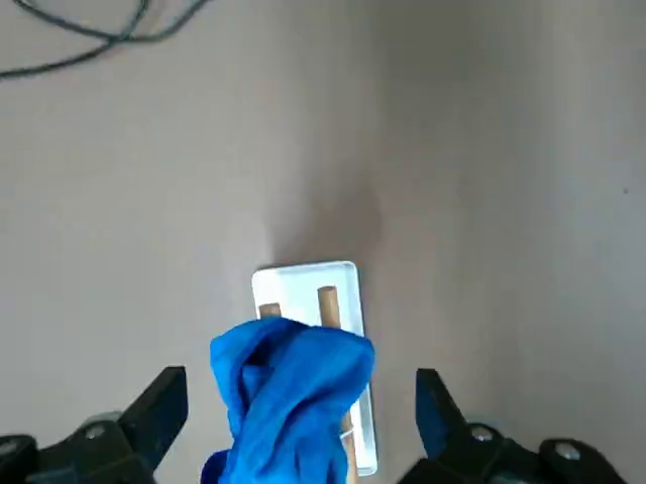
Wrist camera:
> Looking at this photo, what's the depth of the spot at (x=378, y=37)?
Roughly 368 millimeters from the viewpoint.
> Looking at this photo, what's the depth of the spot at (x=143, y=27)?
Roughly 372 millimeters from the viewpoint.
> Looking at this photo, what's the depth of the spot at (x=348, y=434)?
Roughly 321 millimeters from the viewpoint.
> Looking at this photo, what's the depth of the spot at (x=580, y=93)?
Roughly 370 millimeters from the viewpoint.
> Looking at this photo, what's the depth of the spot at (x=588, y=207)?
Roughly 387 millimeters from the viewpoint.
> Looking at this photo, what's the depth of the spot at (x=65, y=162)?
Roughly 393 millimeters from the viewpoint.
